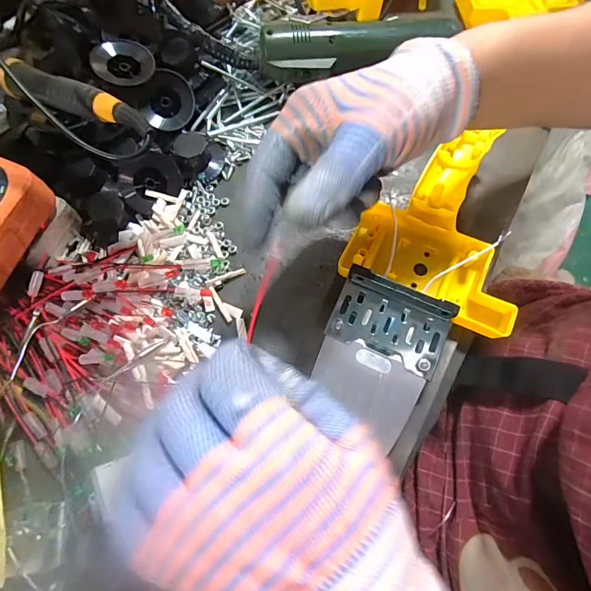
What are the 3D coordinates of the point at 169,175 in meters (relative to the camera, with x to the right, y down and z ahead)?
(-0.102, -0.097, 0.315)

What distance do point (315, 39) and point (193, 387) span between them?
0.326 meters

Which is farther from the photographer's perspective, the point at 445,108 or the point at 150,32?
the point at 150,32

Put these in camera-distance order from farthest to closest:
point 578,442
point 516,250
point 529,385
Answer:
point 516,250 → point 529,385 → point 578,442

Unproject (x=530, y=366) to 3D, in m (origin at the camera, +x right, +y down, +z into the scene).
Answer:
(0.189, 0.057, 0.312)

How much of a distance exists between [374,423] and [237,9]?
0.392 metres

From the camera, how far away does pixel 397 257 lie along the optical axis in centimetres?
30.1

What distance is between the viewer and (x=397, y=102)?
0.593ft

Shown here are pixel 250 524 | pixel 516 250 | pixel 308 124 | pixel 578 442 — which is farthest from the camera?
pixel 516 250

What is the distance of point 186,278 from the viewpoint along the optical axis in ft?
0.979

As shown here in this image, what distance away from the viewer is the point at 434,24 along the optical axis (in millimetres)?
343

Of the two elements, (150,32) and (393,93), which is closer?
(393,93)

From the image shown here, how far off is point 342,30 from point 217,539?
0.385 meters

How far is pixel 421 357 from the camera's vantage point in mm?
258

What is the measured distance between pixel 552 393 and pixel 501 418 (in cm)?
5.0

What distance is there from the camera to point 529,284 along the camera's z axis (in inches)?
17.43

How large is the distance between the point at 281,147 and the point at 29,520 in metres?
0.264

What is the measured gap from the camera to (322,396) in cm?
16.7

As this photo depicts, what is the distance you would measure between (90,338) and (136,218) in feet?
0.336

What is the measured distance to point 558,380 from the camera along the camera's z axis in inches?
11.65

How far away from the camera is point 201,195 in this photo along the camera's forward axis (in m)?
0.329

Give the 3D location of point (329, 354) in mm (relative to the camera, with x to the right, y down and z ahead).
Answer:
(23, 40, 261)

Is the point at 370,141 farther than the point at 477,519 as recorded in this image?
No
